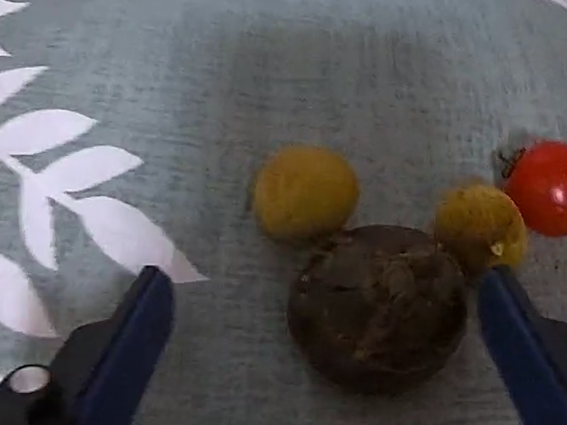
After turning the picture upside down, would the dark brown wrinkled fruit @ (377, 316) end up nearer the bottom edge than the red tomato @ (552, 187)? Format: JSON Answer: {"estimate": "no"}
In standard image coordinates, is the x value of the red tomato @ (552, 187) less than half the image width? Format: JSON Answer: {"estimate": "no"}
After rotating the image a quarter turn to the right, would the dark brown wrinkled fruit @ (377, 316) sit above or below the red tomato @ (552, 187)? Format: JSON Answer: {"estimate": "above"}
